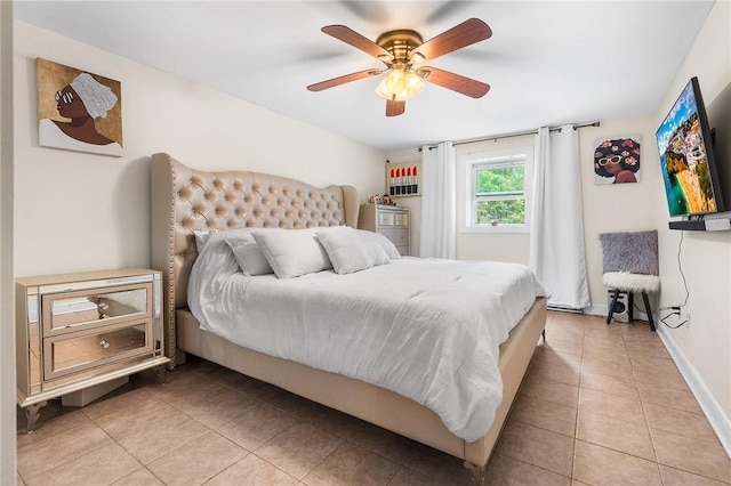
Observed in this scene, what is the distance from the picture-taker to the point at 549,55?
2.32 meters

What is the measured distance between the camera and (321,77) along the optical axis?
106 inches

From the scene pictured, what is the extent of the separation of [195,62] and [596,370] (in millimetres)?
3634

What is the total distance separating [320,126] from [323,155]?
340 mm

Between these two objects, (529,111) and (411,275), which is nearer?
(411,275)

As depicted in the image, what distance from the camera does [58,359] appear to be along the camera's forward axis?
177 centimetres

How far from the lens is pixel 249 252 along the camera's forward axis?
7.76ft

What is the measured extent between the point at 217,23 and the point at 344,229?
63.8 inches

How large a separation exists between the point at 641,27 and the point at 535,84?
2.72 feet

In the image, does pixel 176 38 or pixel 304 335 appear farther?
pixel 176 38

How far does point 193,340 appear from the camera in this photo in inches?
92.8

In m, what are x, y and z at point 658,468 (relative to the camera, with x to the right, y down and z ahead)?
(1.24, 0.96, 1.44)

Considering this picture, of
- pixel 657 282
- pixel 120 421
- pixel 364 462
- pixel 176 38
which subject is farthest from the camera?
pixel 657 282

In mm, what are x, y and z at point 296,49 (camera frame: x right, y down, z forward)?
(-461, -1292, 2262)

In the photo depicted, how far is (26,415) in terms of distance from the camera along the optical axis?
1.71 meters

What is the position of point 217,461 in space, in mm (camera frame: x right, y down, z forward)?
(-648, 958, 1483)

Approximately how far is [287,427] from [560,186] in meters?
3.86

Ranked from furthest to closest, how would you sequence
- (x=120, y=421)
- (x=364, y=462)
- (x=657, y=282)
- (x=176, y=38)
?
1. (x=657, y=282)
2. (x=176, y=38)
3. (x=120, y=421)
4. (x=364, y=462)

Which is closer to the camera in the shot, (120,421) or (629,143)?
(120,421)

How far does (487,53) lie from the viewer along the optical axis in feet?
7.52

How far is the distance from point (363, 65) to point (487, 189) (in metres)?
2.78

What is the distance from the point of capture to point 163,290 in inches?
95.1

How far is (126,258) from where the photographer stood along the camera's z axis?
2.41 metres
